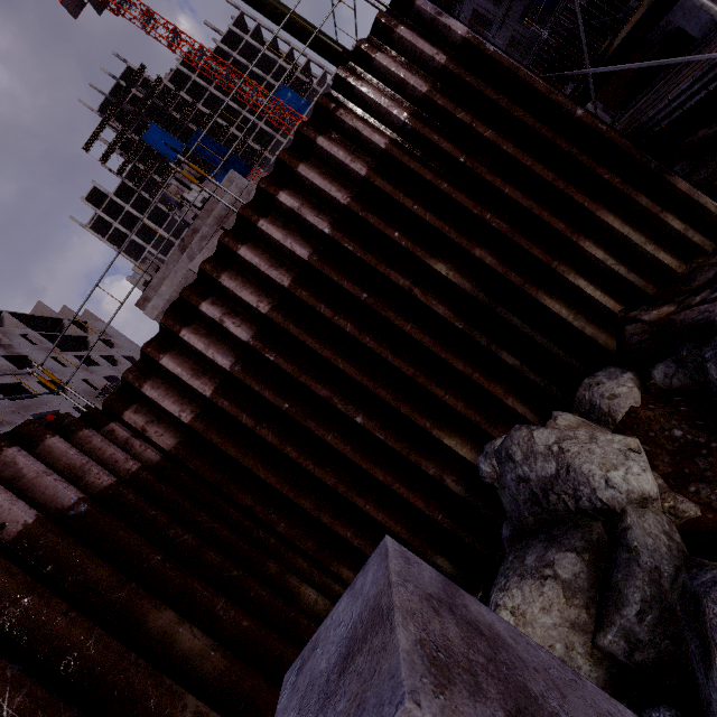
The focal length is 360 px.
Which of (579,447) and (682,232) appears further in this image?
(682,232)

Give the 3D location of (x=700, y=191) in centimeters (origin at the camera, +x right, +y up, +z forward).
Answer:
(511, 250, 535)

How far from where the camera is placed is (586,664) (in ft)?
8.70

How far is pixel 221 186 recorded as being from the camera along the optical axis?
5.57m

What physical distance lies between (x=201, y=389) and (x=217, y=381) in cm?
26

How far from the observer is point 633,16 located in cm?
1077

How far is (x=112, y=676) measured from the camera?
103 inches

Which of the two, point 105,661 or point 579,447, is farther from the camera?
point 579,447

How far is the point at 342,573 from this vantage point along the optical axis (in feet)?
17.4

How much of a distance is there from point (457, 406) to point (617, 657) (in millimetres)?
3089

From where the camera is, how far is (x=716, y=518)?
9.60 feet

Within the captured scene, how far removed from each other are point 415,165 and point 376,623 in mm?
5655

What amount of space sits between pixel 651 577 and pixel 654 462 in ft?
4.18

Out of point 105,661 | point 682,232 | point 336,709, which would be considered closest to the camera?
point 336,709

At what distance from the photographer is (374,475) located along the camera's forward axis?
5.29 meters

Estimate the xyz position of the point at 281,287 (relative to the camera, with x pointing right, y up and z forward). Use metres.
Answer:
(-1.14, 1.06, 5.34)

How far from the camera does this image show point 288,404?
531 centimetres

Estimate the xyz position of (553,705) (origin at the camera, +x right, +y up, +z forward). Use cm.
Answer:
(51, -91, 94)

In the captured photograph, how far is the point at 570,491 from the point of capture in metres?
3.16

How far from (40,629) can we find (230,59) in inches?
3647

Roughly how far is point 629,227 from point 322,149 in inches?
183

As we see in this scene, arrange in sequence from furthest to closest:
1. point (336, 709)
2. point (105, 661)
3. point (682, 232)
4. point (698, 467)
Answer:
point (682, 232) → point (698, 467) → point (105, 661) → point (336, 709)

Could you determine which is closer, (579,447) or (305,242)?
(579,447)
